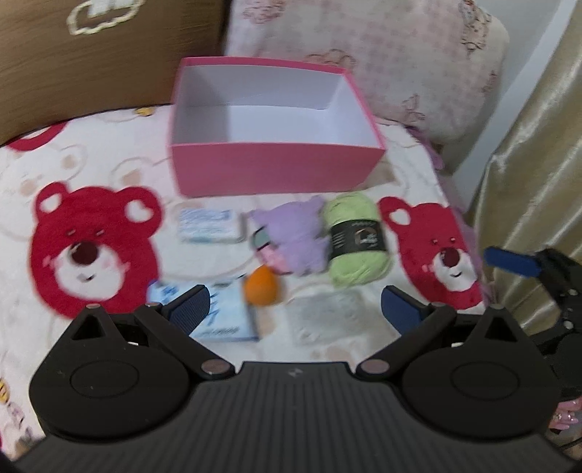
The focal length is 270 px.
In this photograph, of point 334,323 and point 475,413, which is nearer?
point 475,413

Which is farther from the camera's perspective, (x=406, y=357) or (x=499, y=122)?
(x=499, y=122)

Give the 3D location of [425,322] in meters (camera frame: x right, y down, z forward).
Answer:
(0.044, 0.032, 0.080)

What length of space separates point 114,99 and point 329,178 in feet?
1.307

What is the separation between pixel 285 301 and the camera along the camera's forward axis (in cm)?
35.9

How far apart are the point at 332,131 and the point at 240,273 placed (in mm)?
318

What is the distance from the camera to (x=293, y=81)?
0.439 meters

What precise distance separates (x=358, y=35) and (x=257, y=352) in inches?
20.99

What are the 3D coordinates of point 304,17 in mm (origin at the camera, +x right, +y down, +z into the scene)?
(17, -346, 353)

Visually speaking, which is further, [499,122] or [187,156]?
[499,122]

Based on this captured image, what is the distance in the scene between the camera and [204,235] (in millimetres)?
359

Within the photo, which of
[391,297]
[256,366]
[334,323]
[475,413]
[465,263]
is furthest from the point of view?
[465,263]

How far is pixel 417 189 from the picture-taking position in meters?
0.505

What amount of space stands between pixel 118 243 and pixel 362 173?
1.247 ft

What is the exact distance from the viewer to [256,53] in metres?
0.396

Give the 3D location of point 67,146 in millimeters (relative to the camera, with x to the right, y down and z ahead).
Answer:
(-428, -152, 364)

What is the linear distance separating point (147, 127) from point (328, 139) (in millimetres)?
341

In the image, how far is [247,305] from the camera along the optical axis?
344 millimetres

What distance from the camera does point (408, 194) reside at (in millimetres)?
496

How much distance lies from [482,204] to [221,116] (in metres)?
0.730

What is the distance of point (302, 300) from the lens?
1.193 feet

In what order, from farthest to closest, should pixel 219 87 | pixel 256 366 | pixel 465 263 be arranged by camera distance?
pixel 465 263 → pixel 219 87 → pixel 256 366

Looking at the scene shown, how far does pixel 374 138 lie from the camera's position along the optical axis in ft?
1.260
